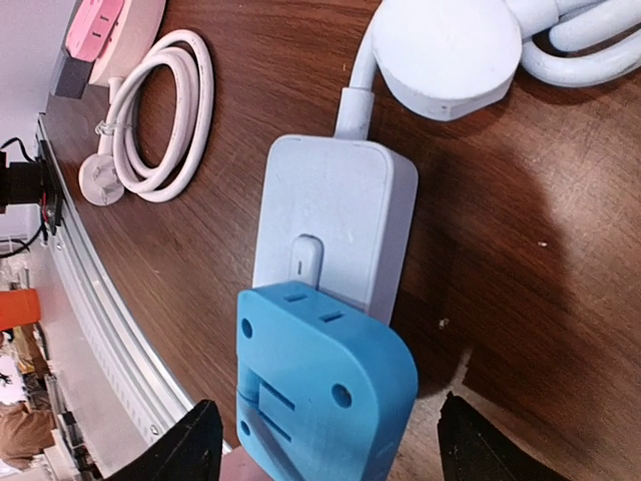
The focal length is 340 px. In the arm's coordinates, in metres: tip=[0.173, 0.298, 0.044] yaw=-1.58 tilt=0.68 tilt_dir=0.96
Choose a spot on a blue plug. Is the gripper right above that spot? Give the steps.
Blue plug: pixel (321, 386)
Spot straight below the gripper: (330, 420)
Error right in the image ≈ 0.009 m, after correcting for the viewing angle (in raw pixels, the point is left of the landing spot)
Error up in the image ≈ 0.022 m
Image right, in the arm's axes = (cos(yaw), sin(yaw)) = (cos(-1.58), sin(-1.58)) = (-0.009, -1.000)
Image up, in the arm's axes = (-sin(yaw), cos(yaw)) = (1.000, -0.009)
Move = error right × image right + error up × image up = 0.009 × (-0.009, -1.000) + 0.022 × (1.000, -0.009) = (0.022, -0.009) m
Goal = tip + move = (0.173, 0.298) + (0.022, -0.009) = (0.195, 0.289) m
Distance to move = √(0.022² + (-0.009)²) = 0.024 m
Lined up (within 0.02 m)? 0.024 ≥ 0.02, so no
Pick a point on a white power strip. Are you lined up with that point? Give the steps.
White power strip: pixel (336, 220)
Spot straight below the gripper: (330, 420)
Error right in the image ≈ 0.000 m
Error up in the image ≈ 0.059 m
Image right, in the arm's axes = (cos(yaw), sin(yaw)) = (cos(-1.58), sin(-1.58)) = (-0.009, -1.000)
Image up, in the arm's axes = (-sin(yaw), cos(yaw)) = (1.000, -0.009)
Move = error right × image right + error up × image up = 0.000 × (-0.009, -1.000) + 0.059 × (1.000, -0.009) = (0.059, -0.001) m
Goal = tip + move = (0.173, 0.298) + (0.059, -0.001) = (0.232, 0.297) m
Distance to move = √(0.059² + (-0.001)²) = 0.059 m
Lined up (within 0.02 m)? 0.059 ≥ 0.02, so no
